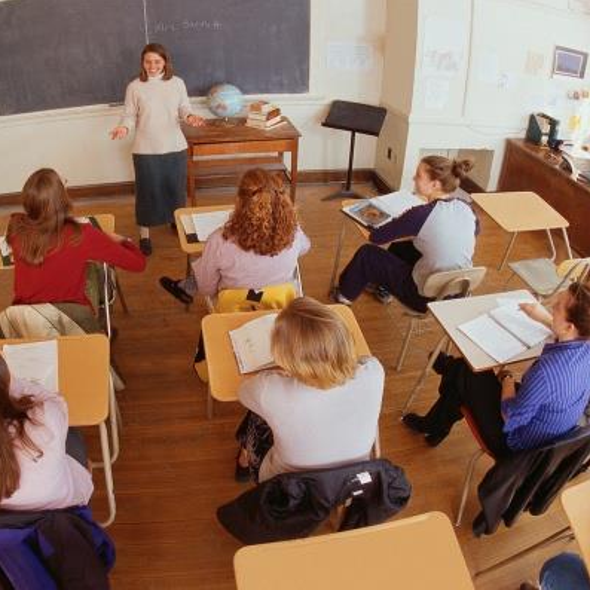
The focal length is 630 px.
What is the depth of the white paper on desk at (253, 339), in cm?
242.4
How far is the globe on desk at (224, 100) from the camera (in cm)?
513.3
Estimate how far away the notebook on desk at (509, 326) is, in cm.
267.4
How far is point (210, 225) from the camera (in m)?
3.364
